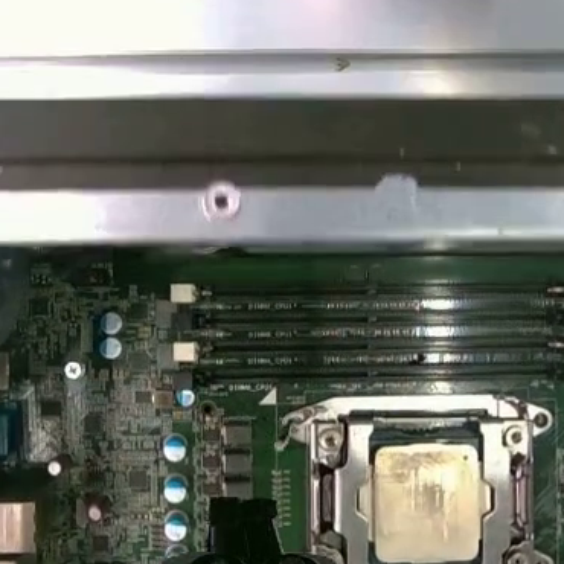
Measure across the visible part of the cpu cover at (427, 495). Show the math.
Actual size: about 8.2 cm
Opposite edges: (310, 495), (531, 495)
Apparent size = 531 - 310 = 221 px
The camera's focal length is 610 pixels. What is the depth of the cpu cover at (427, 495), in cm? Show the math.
Depth = focal length * actual size / apparent size = 610 * 8.2 / 221 = 22.6 cm
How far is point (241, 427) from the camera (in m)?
0.222
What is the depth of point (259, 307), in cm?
22.5
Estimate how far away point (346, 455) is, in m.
0.221
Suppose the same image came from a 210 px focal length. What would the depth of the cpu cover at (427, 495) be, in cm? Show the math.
Depth = focal length * actual size / apparent size = 210 * 8.2 / 221 = 7.8 cm
